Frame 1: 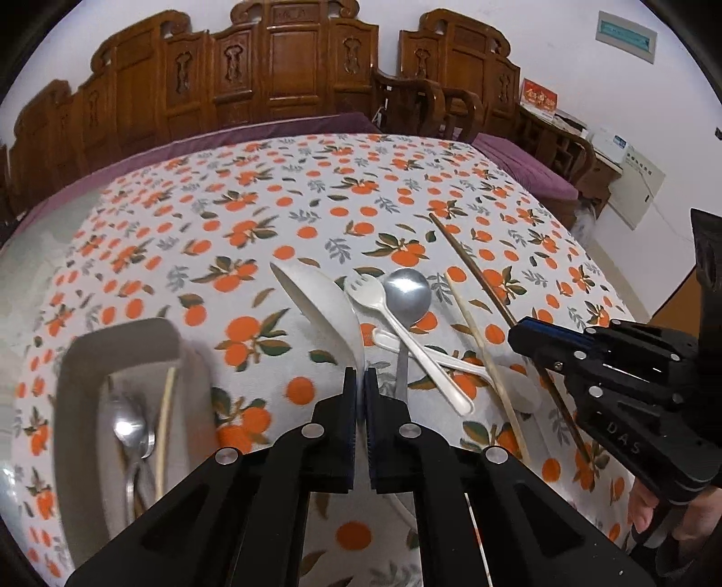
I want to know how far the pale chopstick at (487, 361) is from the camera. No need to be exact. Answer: It's 201 mm away.
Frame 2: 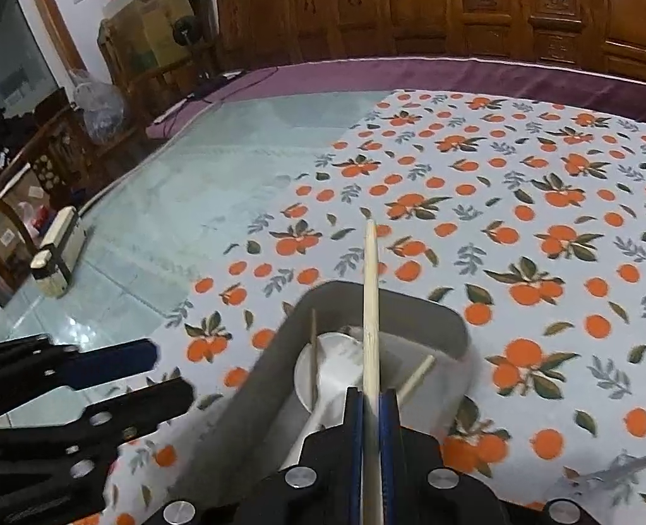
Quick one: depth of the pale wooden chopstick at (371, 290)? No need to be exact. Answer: 149 mm, roughly.
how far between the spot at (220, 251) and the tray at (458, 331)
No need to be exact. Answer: I get 312 mm.
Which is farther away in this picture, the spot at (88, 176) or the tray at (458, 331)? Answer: The spot at (88, 176).
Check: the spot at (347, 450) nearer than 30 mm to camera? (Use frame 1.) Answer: no
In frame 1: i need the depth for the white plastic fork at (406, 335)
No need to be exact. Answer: Depth: 205 mm.
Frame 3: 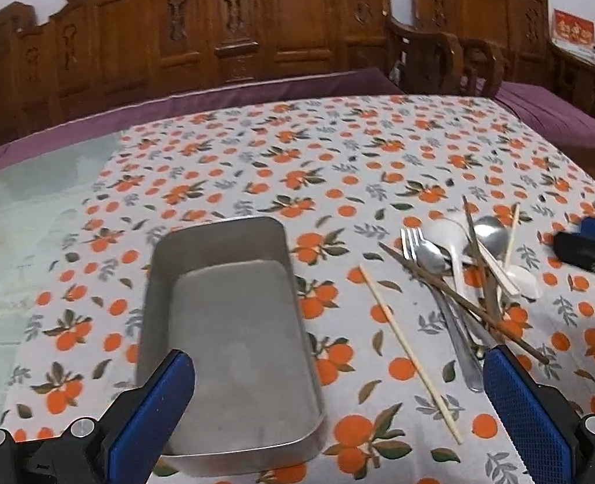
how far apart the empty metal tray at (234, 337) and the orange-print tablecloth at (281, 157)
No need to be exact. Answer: My estimate is 312 mm.
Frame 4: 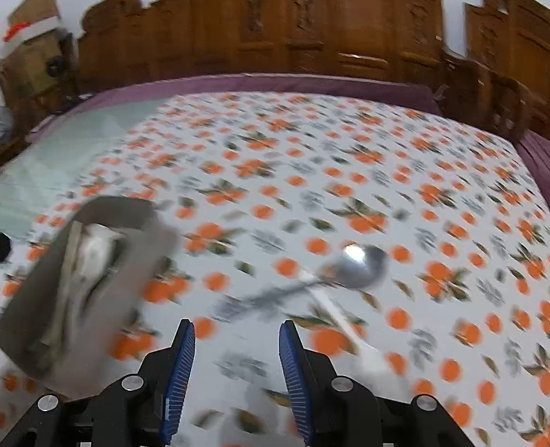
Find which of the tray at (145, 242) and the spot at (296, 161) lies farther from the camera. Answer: My answer is the spot at (296, 161).
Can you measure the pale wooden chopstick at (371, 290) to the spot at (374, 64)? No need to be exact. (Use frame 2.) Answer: Estimated: 1243 mm.
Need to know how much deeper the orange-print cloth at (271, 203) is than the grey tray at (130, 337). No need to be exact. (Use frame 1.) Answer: My estimate is 174 mm.
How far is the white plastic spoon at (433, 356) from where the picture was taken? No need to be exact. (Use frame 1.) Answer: I'd say 204 mm.
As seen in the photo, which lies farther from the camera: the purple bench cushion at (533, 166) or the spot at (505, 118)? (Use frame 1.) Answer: The more distant is the spot at (505, 118).
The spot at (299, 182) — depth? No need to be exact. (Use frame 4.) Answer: 366 mm, roughly.
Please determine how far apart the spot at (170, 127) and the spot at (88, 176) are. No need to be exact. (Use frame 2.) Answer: About 363 mm, straight-line.
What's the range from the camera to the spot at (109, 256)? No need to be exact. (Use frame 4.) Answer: It's roughly 267 mm from the lens.
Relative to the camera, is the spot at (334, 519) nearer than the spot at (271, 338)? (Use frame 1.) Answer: yes
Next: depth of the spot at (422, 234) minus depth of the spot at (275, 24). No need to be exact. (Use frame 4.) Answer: -766 mm.
